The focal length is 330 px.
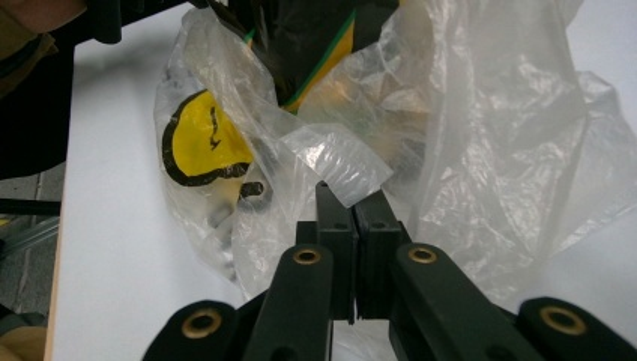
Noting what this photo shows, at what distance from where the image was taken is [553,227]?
0.376 feet

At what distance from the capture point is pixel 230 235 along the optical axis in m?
0.148

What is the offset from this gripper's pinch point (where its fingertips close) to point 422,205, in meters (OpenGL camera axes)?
(0.035, -0.004, -0.024)

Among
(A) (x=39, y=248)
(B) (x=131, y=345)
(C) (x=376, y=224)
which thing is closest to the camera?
(C) (x=376, y=224)

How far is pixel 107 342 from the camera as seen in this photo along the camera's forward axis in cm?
13.9

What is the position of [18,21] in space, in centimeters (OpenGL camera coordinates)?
(-22.8, 12.1, -24.9)

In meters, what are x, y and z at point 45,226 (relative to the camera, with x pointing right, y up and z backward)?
(-0.986, -0.167, -1.174)

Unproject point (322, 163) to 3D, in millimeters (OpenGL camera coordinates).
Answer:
(1, 5, -97)

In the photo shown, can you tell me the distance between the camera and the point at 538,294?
99mm

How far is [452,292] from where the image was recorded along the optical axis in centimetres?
5.8

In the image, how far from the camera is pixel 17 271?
1088 mm

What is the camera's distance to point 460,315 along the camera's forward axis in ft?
0.171

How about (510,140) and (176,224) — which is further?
(176,224)

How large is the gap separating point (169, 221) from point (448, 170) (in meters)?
0.143

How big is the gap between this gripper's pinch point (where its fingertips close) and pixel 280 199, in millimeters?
33

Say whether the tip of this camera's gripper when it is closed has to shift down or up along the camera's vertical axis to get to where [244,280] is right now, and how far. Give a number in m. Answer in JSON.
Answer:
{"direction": "down", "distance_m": 0.032}

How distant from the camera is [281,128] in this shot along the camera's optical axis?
0.132m

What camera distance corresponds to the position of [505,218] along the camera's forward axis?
12.2 centimetres

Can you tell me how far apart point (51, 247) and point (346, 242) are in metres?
1.415

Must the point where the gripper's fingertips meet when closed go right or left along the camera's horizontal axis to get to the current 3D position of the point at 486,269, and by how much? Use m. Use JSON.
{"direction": "right", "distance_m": 0.048}

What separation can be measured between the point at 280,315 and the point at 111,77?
12.93 inches

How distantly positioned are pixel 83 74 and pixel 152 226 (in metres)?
0.236

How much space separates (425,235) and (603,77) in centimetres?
14.1

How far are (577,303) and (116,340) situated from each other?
0.592 ft

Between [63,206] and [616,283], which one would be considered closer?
[616,283]

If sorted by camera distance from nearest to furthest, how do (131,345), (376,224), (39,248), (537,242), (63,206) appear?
(376,224) < (537,242) < (131,345) < (63,206) < (39,248)

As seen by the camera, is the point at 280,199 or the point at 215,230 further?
the point at 215,230
